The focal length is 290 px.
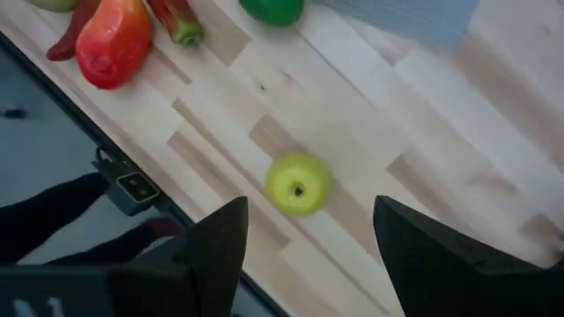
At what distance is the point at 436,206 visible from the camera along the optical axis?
0.336 m

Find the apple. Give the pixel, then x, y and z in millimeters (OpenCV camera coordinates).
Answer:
(299, 184), at (17, 26, 298)

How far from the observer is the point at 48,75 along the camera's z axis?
0.407 m

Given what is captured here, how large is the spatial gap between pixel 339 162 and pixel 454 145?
0.130 meters

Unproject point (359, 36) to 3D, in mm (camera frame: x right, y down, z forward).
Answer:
(89, -142, 328)

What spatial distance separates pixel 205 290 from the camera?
0.064m

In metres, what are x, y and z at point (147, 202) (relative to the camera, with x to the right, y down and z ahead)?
(-0.169, 0.053, 0.356)

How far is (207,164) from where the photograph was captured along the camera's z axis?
14.94 inches

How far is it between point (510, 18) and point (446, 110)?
11.1cm

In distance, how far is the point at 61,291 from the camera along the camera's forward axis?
0.117 feet

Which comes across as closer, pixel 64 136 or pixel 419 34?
pixel 419 34

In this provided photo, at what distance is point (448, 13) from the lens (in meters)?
0.309

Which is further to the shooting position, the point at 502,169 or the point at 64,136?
the point at 64,136

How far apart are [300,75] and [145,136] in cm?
22.4

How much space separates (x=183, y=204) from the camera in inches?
15.43

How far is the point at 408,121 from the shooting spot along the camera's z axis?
0.330 metres

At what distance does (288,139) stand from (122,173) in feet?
0.717
